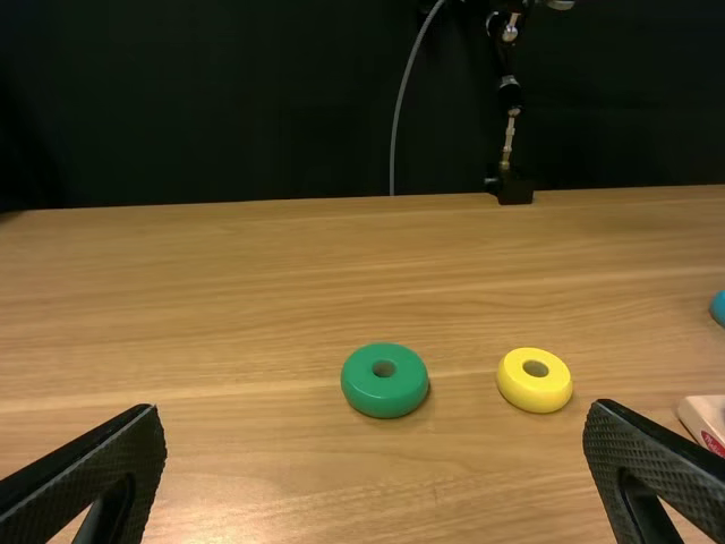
Which is farther away in this picture, the spot at pixel (x=171, y=343) or the spot at pixel (x=542, y=180)? Use a full sentence.
=> When the spot at pixel (x=171, y=343) and the spot at pixel (x=542, y=180) are compared by camera distance, the farther is the spot at pixel (x=542, y=180).
Which of the two, the spot at pixel (x=185, y=238) or the spot at pixel (x=282, y=411), is further from the camera? Use a full sentence.
=> Of the spot at pixel (x=185, y=238) and the spot at pixel (x=282, y=411), the more remote from the camera is the spot at pixel (x=185, y=238).
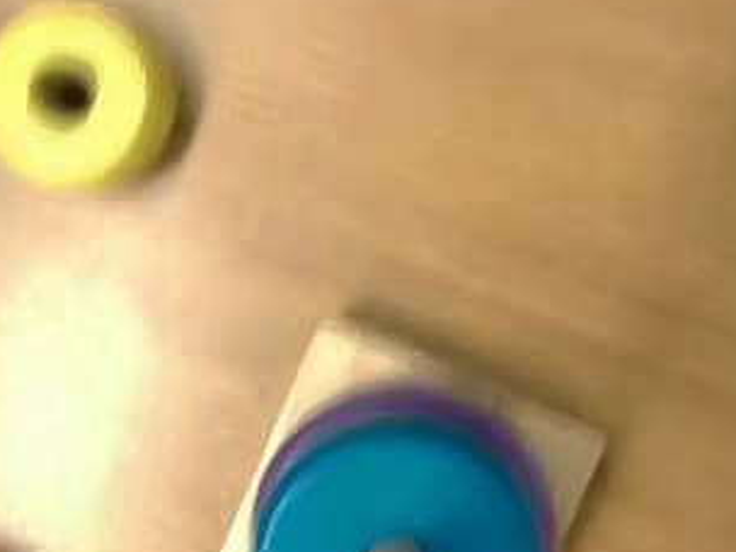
Which is farther away in this picture, the spot at pixel (x=514, y=490) or the spot at pixel (x=15, y=250)? Use a full sentence.
=> When the spot at pixel (x=514, y=490) and the spot at pixel (x=15, y=250) are compared by camera distance, the farther is the spot at pixel (x=15, y=250).
